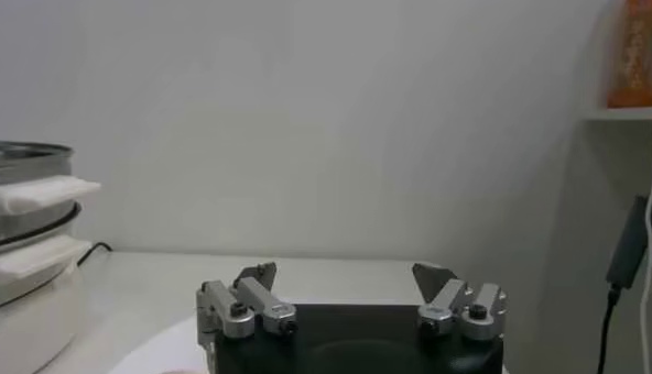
[INFO] camera depth of the point at [323, 156] (millimeters): 647
[INFO] camera depth of the point at [270, 162] (millimeters): 647
[INFO] the point at [189, 358] or the point at [332, 141] nearer camera: point at [189, 358]
